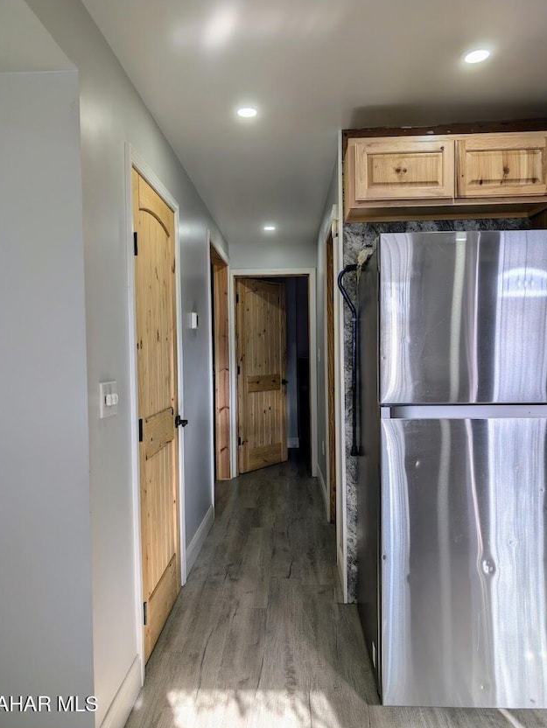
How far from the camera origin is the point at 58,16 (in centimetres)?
135

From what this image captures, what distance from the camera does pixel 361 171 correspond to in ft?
7.05

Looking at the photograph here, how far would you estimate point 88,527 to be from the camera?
4.89ft

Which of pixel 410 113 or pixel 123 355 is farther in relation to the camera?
pixel 410 113

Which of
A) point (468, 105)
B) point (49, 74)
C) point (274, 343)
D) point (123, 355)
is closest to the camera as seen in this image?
point (49, 74)

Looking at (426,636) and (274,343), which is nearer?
(426,636)

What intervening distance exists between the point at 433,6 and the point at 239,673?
2.59 metres

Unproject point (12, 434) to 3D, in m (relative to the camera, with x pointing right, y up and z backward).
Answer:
(-0.83, -0.22, -1.50)

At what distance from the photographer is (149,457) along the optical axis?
215 centimetres

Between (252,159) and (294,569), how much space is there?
2.48m

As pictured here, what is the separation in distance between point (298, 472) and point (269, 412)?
0.76 metres

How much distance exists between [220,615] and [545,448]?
5.74 ft

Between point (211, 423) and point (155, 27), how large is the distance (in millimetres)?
2691

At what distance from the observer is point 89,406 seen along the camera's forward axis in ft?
4.91

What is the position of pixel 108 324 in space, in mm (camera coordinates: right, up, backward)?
(-583, 140, -1666)

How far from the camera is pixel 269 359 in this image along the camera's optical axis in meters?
5.43

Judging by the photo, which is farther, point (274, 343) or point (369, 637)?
point (274, 343)

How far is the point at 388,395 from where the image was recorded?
1722 millimetres

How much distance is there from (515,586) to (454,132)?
2.01 metres

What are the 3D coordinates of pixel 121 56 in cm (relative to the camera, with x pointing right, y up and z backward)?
(-57, 114, -176)

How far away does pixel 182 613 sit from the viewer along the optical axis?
245cm

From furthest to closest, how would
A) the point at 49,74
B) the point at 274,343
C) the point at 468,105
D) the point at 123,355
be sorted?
1. the point at 274,343
2. the point at 468,105
3. the point at 123,355
4. the point at 49,74

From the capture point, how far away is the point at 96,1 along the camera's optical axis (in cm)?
147
